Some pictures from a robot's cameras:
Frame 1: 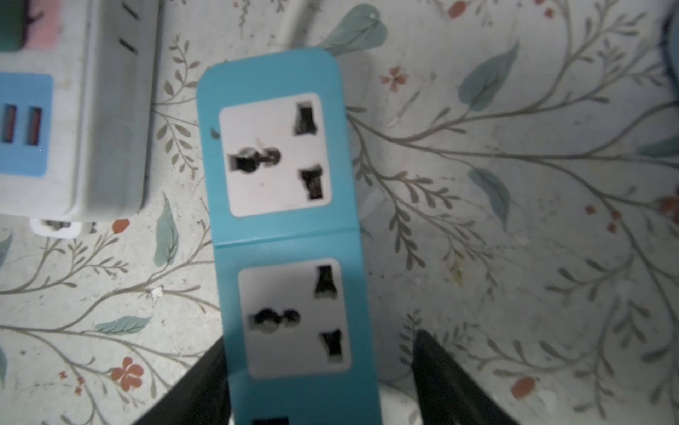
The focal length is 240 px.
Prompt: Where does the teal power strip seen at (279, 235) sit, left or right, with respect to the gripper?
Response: Left for the teal power strip seen at (279, 235).

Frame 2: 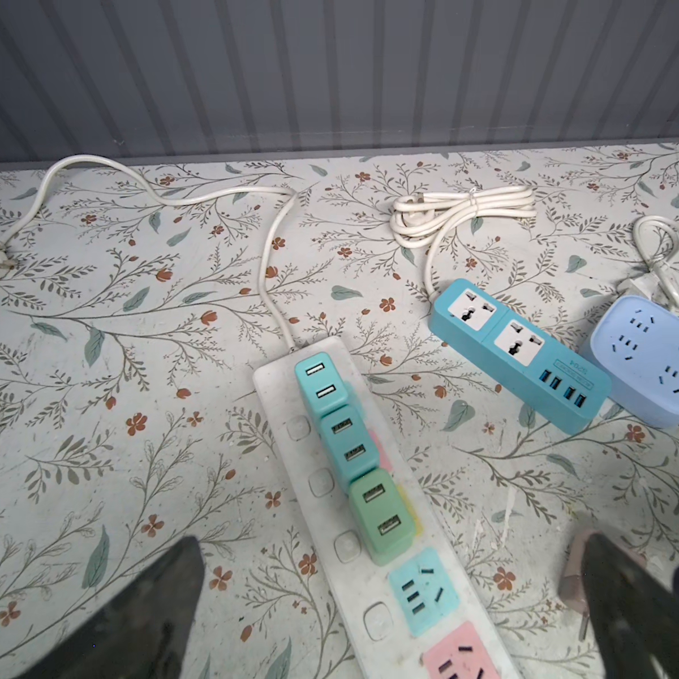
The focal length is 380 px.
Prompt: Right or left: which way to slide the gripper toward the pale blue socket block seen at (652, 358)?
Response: Pretty sure it's right.

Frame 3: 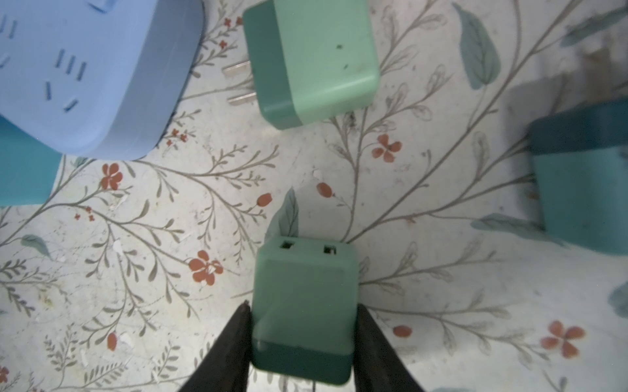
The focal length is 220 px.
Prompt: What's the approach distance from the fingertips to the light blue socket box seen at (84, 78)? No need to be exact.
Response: Around 0.04 m forward.

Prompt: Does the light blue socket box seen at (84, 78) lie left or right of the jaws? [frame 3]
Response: Pretty sure it's left.

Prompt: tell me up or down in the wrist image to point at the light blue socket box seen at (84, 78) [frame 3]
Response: Go up to aim at the light blue socket box seen at (84, 78).

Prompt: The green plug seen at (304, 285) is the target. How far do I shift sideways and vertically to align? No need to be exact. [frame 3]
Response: Translate 0.00 m right and 0.02 m up.

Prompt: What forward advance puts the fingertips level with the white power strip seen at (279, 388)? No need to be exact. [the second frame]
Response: The white power strip seen at (279, 388) is 0.19 m ahead.

